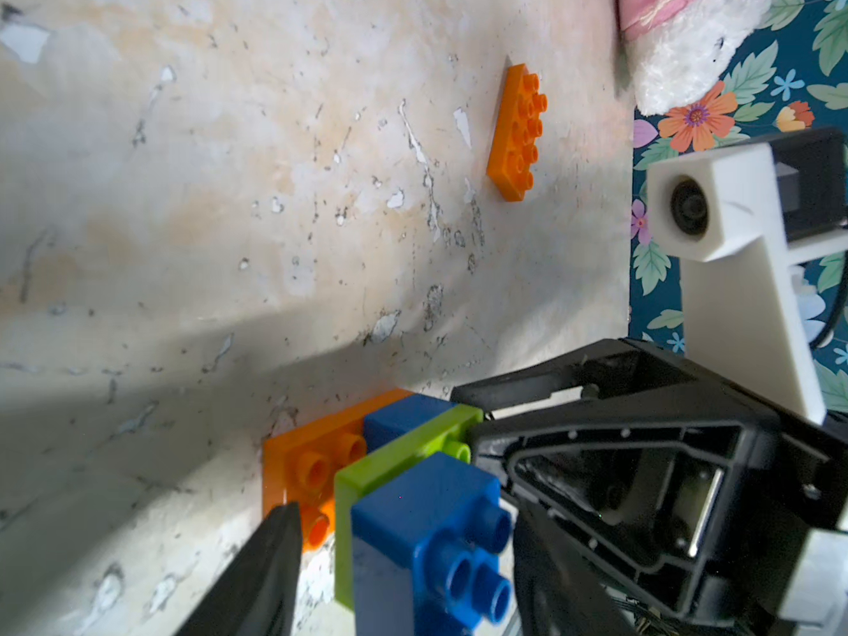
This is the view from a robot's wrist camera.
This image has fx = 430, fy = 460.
How much approach distance remains between the fingertips and the orange brick @ <512, 154>?

about 0.172 m

State the lateral offset of the lime-green brick @ <440, 435> with respect to the gripper tips.

right by 0.008 m

How far does the hand have to reach forward to get level with the lime-green brick @ <440, 435>?

about 0.028 m

Hey, is the hand aimed at the orange brick @ <512, 154> to within about 0.04 m? Write 1 for yes and 0 for no.

0

Which way, and how far, should the hand shift sideways to be centered on the blue brick @ <431, 525>?

right by 0.004 m

